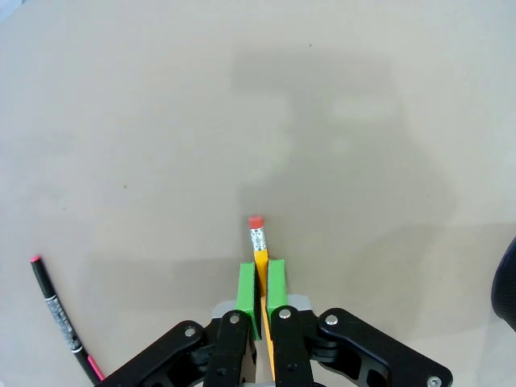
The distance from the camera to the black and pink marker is 20 centimeters.
